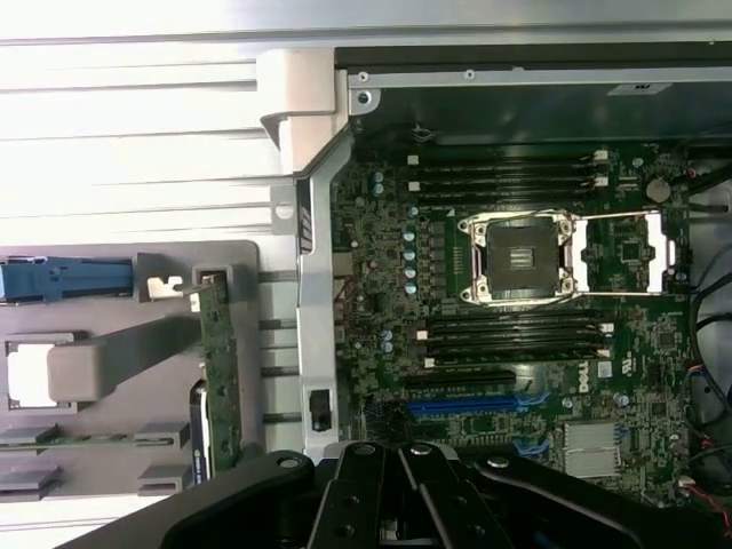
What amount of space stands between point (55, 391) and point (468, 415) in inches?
11.23

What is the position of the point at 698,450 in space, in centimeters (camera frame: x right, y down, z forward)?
(27.9, 14.3, 37.3)

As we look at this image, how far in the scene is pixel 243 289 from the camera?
371 millimetres

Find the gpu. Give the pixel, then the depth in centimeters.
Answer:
(219,378), 31.3 centimeters

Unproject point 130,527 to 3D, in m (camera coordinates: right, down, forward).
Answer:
(-0.040, 0.042, 0.076)

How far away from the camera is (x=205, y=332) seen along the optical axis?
0.294 meters

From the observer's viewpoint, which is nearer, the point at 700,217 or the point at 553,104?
the point at 553,104

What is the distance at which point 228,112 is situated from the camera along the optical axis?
0.371 metres

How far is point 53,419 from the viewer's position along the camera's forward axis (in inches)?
14.46

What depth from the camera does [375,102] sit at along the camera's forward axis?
0.210m

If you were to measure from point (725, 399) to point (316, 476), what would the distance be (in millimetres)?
395

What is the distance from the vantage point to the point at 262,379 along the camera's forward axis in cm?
38.0

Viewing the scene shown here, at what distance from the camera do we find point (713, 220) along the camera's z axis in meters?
0.382

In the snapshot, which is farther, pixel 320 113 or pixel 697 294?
pixel 697 294

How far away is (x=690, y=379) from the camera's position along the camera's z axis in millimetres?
371

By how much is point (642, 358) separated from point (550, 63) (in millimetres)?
272

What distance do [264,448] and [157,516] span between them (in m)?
0.322

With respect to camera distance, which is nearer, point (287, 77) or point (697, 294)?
point (287, 77)
